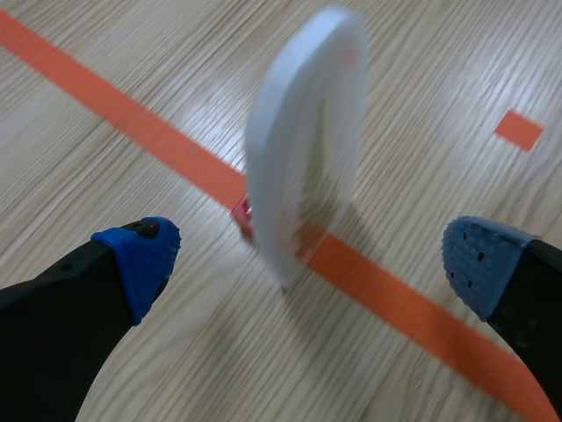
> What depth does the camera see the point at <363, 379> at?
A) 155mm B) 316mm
A
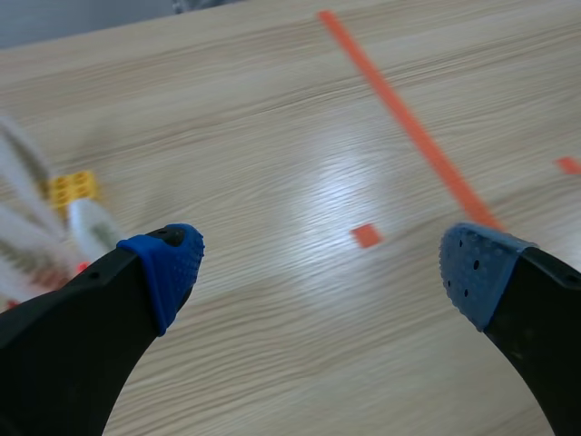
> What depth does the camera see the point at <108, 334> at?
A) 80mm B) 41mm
A
